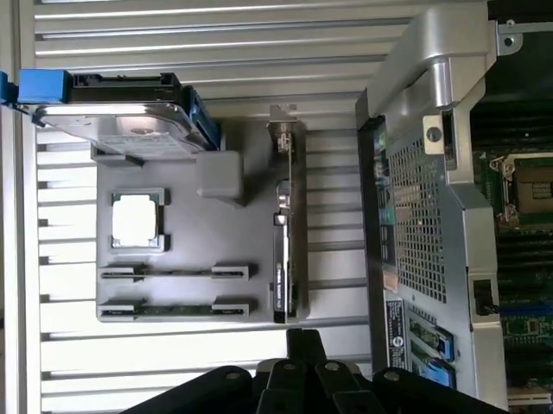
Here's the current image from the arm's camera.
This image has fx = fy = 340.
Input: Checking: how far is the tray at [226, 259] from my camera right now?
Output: 0.348 metres
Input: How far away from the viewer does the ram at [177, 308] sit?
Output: 0.341 metres
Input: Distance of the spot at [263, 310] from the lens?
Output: 0.346 metres
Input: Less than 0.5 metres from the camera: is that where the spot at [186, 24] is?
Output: Yes
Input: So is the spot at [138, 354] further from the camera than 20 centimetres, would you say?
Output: Yes
